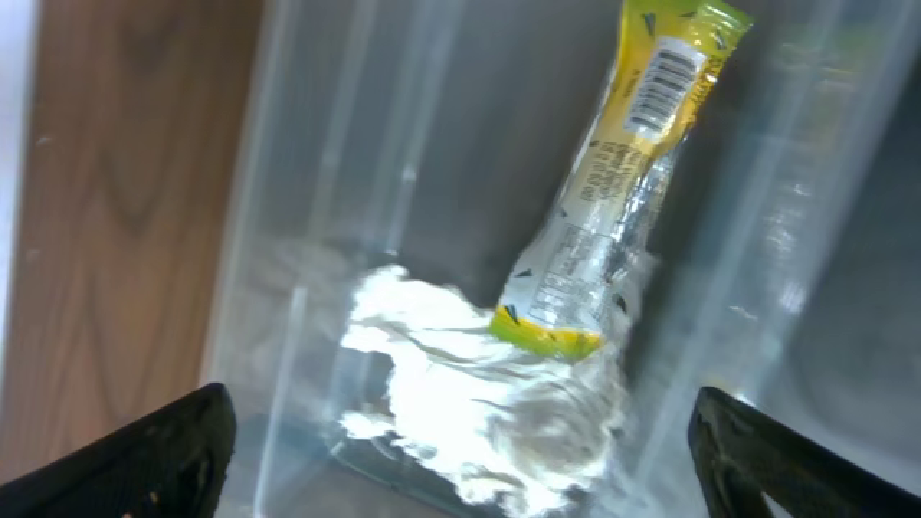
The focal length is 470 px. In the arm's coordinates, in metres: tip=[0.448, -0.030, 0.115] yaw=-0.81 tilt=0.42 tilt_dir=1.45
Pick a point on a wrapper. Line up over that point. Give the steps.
Wrapper: at (561, 301)
Spot straight below the gripper: (524, 318)
Offset right in the picture ≈ 0.015 m
Offset up in the picture ≈ 0.008 m
Picture right, in the arm's axes = (cos(yaw), sin(yaw)) = (cos(-0.81), sin(-0.81)) = (0.689, -0.724)
Picture up, in the arm's axes = (-sin(yaw), cos(yaw)) = (0.724, 0.689)
Move = offset right × picture right + offset up × picture up = 0.015 × (0.689, -0.724) + 0.008 × (0.724, 0.689) = (0.016, -0.005) m
Target = tip + move = (0.448, -0.030) + (0.016, -0.005) = (0.464, -0.035) m
Length of the move = √(0.016² + (-0.005)²) = 0.017 m
Lined up already (within 0.02 m)? 0.017 < 0.02, so yes
